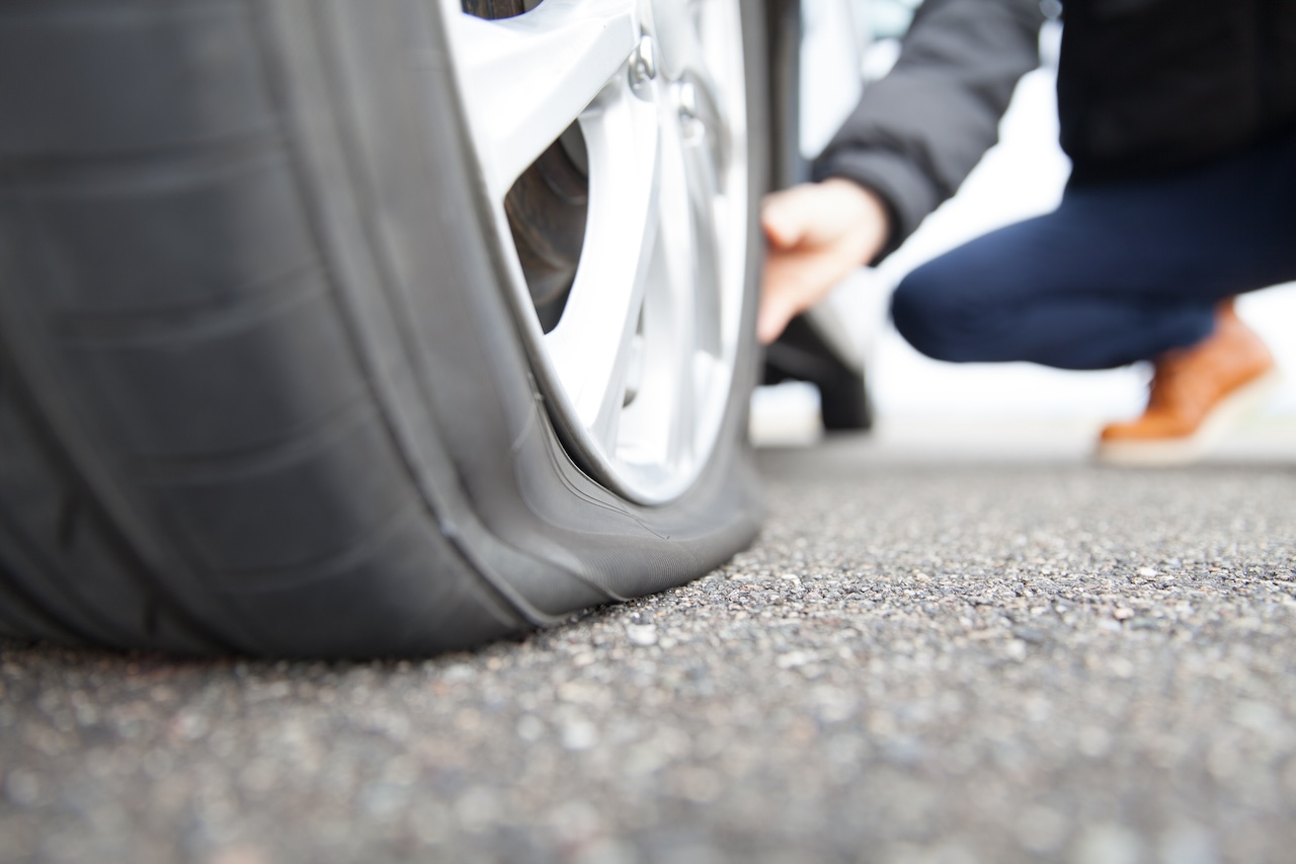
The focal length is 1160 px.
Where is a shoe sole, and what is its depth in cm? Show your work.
Position in the image: (1194, 440)
Edges: (1103, 463), (1281, 380)
Size in the image = sqrt((1281 - 1103)^2 + (463 - 380)^2) = 196 px
Actual size: about 27.0 cm
Depth = focal length * actual size / size in the image = 1160 * 27.0 / 196 = 159.8 cm
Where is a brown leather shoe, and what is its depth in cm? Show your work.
Position in the image: (1194, 396)
Edges: (1118, 463), (1259, 337)
Size in the image = sqrt((1259 - 1118)^2 + (463 - 337)^2) = 189 px
Actual size: about 26.0 cm
Depth = focal length * actual size / size in the image = 1160 * 26.0 / 189 = 159.6 cm
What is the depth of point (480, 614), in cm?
70.5
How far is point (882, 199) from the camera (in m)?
1.180
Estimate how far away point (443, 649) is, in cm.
71.1
